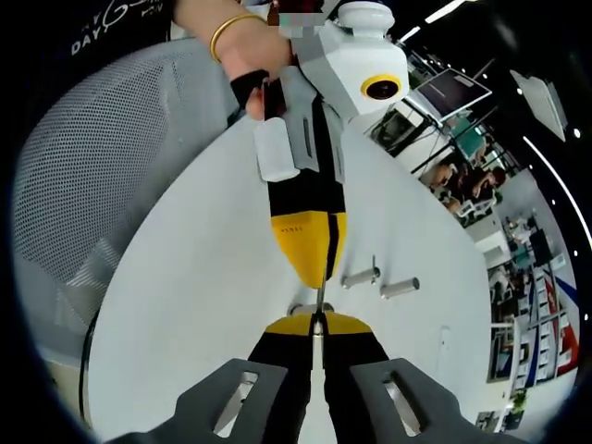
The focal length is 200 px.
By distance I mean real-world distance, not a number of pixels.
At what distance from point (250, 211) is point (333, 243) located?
149 mm

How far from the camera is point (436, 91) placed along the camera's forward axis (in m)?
0.503

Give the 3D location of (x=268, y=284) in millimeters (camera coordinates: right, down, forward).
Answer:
(-46, 67, 215)

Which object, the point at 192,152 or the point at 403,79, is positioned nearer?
the point at 403,79

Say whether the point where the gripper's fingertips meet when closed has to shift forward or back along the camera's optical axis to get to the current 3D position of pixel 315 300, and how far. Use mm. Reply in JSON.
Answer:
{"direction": "forward", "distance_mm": 107}

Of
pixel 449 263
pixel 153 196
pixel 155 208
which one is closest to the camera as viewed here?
pixel 155 208

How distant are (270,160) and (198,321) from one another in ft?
0.572

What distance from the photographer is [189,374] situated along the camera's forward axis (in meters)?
0.127

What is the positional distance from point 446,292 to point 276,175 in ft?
1.656

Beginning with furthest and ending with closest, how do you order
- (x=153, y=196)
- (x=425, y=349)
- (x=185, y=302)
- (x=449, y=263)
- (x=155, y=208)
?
(x=449, y=263) > (x=425, y=349) > (x=153, y=196) > (x=155, y=208) > (x=185, y=302)

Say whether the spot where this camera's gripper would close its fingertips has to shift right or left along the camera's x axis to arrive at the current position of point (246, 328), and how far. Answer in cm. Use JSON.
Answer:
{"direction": "left", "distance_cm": 7.1}

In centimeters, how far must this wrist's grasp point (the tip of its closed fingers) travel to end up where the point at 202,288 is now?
12.8

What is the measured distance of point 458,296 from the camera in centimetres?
41.4

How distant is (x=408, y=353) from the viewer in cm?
25.7

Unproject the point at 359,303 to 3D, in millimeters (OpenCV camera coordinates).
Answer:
(72, 112, 259)

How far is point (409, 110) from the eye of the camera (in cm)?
146.3

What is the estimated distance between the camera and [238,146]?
280 mm

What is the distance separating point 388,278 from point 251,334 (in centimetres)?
23.4

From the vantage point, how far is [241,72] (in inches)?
4.24

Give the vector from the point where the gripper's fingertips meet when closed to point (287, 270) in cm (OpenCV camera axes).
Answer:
(-3.1, -0.7, 10.8)

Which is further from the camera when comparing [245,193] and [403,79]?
[245,193]

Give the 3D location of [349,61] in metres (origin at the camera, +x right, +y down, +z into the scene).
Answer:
(0.022, -0.090, 0.077)

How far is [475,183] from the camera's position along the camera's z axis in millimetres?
1626

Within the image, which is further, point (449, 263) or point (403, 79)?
point (449, 263)

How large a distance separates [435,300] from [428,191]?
1.239 ft

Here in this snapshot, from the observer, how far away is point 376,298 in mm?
277

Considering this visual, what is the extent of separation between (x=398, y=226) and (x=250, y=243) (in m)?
0.303
